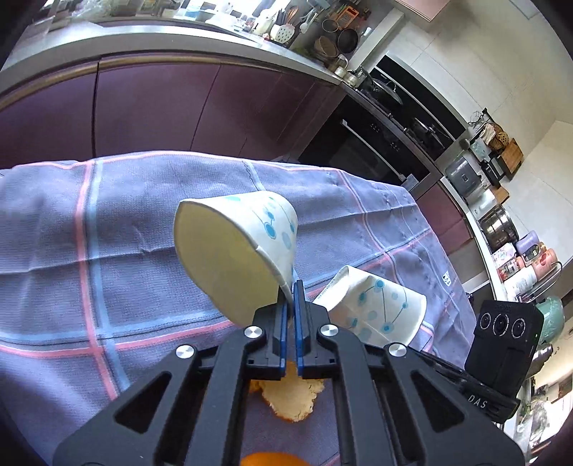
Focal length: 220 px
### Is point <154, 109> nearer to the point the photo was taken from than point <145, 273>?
Nope.

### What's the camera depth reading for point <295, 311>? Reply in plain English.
Point <295, 311> lies at roughly 94 millimetres from the camera.

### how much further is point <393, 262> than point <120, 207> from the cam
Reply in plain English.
The range offset of point <393, 262> beyond point <120, 207> is 171 millimetres.

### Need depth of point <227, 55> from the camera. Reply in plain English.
Point <227, 55> is at a depth of 423 millimetres.

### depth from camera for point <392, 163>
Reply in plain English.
Looking through the camera, point <392, 163> is about 1312 millimetres away.

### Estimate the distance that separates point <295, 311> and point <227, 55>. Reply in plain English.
A straight line from point <295, 311> to point <227, 55> would be 618 millimetres long.

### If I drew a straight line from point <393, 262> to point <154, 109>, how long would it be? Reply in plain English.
distance from point <393, 262> to point <154, 109> is roughly 571 millimetres

